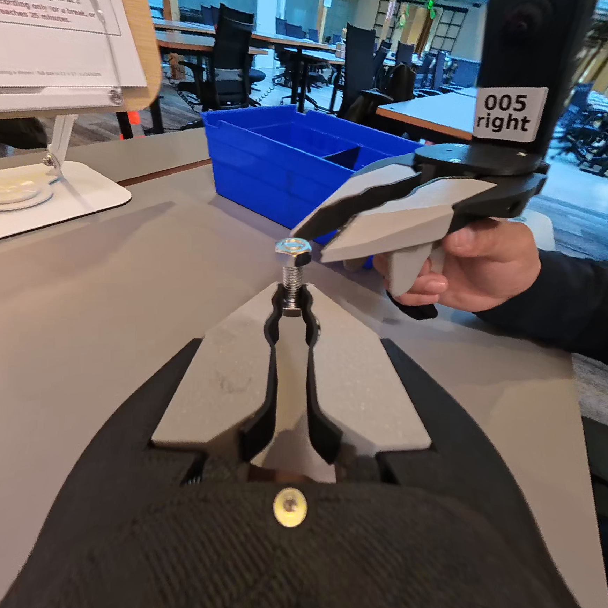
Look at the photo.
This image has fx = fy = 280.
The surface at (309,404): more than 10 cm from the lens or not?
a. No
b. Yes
a
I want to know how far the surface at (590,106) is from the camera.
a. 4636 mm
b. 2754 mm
a
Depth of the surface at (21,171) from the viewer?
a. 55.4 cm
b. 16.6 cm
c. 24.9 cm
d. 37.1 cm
d
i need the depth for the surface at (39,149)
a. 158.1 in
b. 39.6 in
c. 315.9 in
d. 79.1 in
d
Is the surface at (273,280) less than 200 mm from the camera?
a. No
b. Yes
a
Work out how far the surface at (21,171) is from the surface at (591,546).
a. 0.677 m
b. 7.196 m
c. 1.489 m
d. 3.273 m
a
